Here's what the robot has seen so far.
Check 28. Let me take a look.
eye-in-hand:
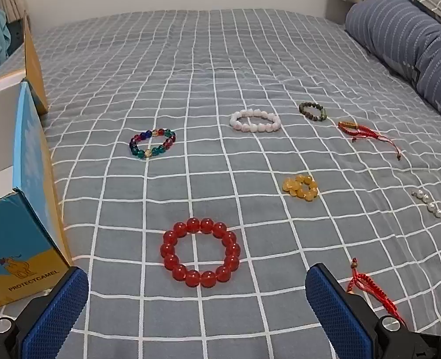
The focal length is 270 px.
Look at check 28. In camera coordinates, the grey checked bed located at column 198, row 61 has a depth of 66.4cm.
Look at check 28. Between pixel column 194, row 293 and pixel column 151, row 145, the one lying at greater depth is pixel column 151, row 145.
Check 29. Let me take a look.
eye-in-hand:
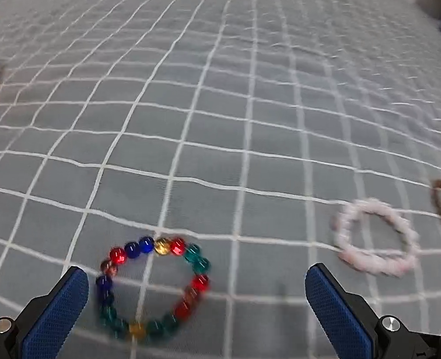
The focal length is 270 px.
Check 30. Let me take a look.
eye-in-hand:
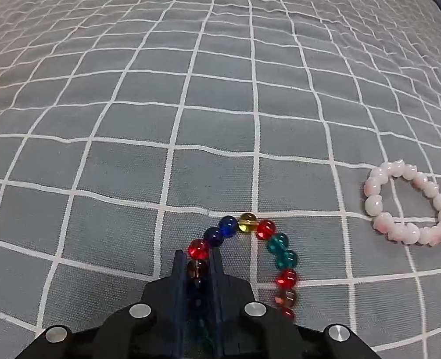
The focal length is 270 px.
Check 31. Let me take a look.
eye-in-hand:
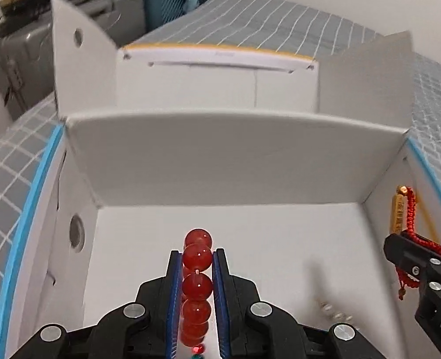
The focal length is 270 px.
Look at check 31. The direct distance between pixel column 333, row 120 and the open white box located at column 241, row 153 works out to 9.0cm.
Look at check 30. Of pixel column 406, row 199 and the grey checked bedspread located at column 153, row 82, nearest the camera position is pixel column 406, row 199.
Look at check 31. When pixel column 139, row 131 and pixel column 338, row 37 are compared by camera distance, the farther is pixel column 338, row 37.
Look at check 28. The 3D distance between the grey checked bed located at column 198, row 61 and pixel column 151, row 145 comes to 40.4cm.
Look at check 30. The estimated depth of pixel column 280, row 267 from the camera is 12.1cm.
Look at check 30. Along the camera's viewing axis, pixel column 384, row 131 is 18.8cm out.
